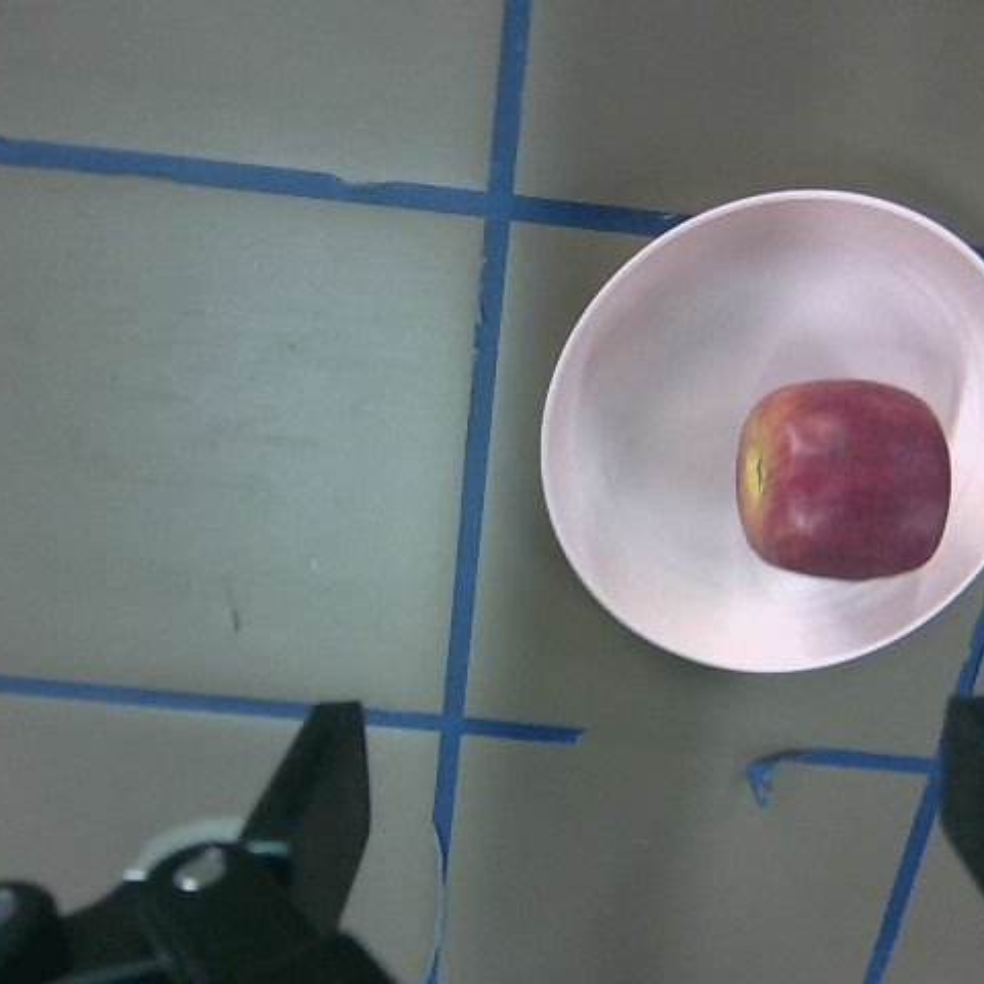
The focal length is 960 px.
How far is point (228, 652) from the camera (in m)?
0.426
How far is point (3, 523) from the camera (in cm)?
40.1
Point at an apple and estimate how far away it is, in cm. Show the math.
Position in the image: (845, 476)
Opposite edges: (736, 480), (950, 480)
Apparent span = 950 - 736 = 214 px
Real span: about 7.4 cm
Depth = focal length * real span / apparent span = 960 * 7.4 / 214 = 33.2 cm
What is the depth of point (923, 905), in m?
0.490
